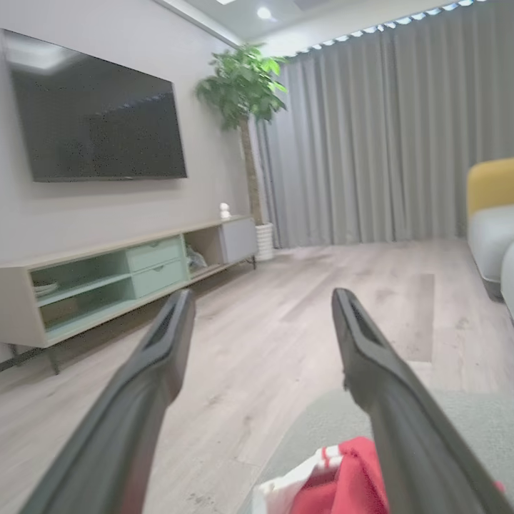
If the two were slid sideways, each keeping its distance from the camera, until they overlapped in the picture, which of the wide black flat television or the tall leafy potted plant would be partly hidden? The tall leafy potted plant
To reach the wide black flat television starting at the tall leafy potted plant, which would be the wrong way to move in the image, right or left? Right
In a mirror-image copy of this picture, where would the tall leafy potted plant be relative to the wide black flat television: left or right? Left
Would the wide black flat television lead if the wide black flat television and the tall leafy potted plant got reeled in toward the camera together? Yes
